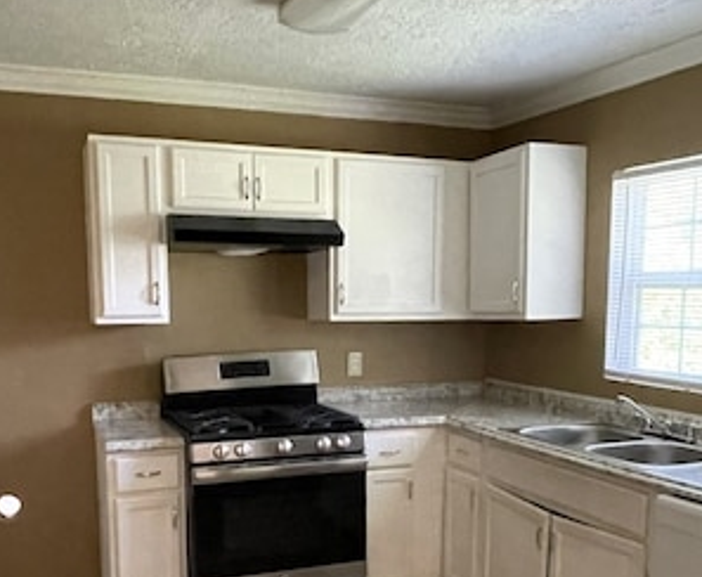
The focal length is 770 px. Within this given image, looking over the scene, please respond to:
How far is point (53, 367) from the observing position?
3737 mm

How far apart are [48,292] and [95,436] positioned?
0.69 metres

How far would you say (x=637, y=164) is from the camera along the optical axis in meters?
3.26

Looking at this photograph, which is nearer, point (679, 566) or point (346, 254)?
point (679, 566)

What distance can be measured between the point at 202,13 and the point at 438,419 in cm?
197

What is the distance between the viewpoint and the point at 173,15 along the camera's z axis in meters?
2.90

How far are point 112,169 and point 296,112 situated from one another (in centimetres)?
101

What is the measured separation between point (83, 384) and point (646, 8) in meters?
2.89

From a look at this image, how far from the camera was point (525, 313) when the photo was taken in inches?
138

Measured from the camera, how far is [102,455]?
330cm

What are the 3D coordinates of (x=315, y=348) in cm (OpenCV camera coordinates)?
(-17, 32, 408)

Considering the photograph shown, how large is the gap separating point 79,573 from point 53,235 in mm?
1591

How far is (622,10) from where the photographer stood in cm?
267

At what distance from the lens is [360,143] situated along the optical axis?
4182mm

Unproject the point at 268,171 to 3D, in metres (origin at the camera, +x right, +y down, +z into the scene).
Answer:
(-0.36, -0.53, 3.67)

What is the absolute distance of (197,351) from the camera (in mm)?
3911

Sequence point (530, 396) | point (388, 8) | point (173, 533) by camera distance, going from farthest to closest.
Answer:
point (530, 396) → point (173, 533) → point (388, 8)

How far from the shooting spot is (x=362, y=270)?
3.80m

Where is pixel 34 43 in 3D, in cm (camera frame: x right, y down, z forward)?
(-122, -95, 331)

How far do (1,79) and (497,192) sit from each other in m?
2.26

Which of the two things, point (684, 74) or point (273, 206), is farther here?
point (273, 206)

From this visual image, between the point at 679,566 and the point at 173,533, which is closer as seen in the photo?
the point at 679,566

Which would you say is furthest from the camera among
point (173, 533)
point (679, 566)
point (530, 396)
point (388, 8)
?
point (530, 396)
